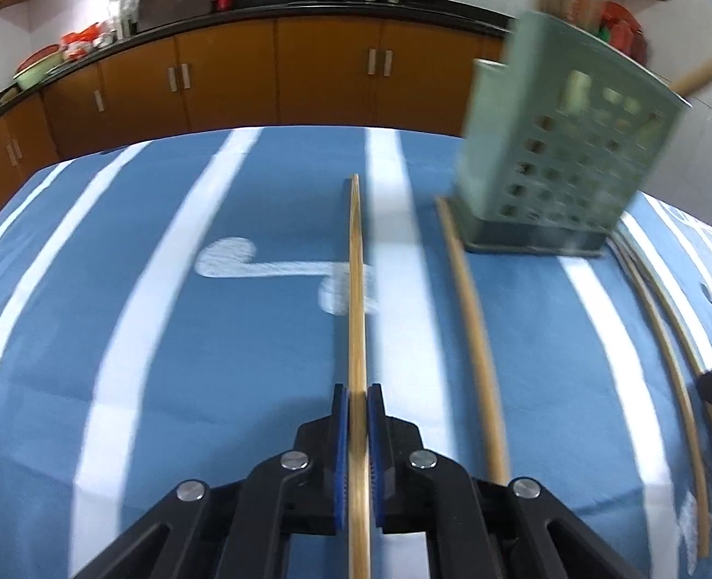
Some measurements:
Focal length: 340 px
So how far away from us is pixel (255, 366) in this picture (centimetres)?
About 13.4 centimetres from the camera.
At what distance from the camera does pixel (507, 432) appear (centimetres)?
11.9 centimetres or so.
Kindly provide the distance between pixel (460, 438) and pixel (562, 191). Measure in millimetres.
Best guess: 146 millimetres.
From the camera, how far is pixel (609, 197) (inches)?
It's roughly 6.4 inches from the lens.
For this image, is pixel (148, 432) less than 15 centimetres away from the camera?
Yes
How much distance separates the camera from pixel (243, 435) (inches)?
Roughly 4.5 inches from the viewpoint.
